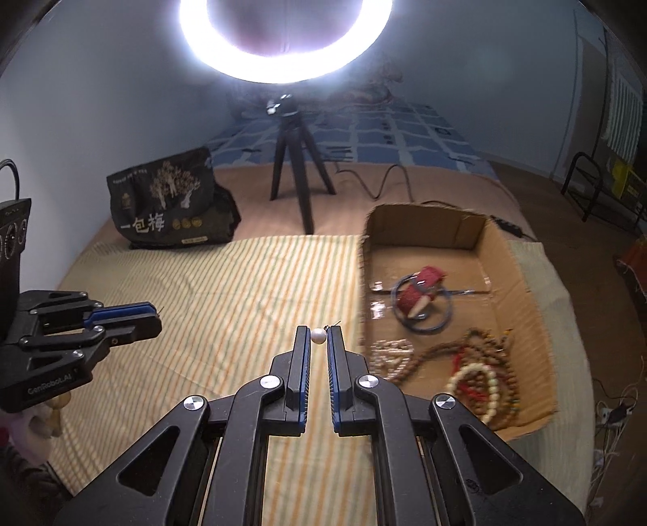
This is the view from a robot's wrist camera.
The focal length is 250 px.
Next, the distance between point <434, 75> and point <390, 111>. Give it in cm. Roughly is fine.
about 56 cm
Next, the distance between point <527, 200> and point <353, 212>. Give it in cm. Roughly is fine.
about 131 cm
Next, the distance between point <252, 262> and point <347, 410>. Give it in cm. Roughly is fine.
about 28 cm
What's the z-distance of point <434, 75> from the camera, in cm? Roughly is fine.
about 101 cm
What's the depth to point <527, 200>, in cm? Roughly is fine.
about 99 cm
